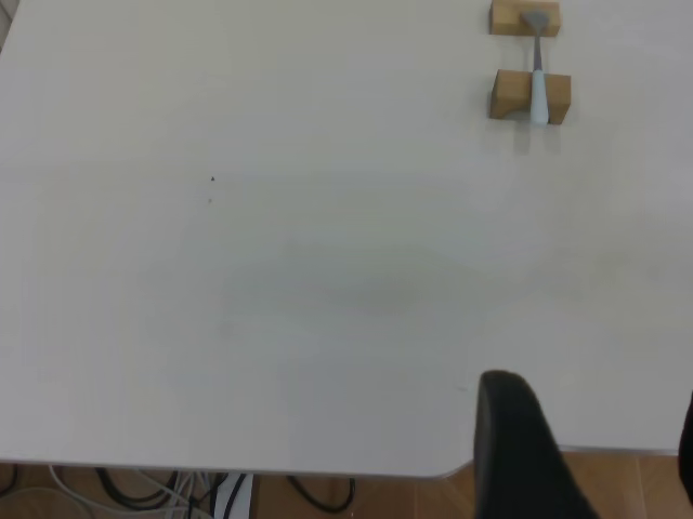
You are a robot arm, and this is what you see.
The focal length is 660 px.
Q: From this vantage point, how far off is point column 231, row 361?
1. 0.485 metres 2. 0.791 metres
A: 1
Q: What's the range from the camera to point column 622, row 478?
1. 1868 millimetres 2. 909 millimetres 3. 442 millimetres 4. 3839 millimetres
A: 2
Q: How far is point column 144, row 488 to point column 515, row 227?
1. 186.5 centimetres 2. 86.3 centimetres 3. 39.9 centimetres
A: 2
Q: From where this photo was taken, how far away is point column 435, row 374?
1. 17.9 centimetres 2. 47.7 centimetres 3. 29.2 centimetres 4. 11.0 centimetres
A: 2
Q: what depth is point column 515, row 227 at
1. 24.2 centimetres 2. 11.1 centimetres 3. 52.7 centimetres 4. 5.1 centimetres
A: 3
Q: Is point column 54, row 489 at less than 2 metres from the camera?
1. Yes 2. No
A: 1
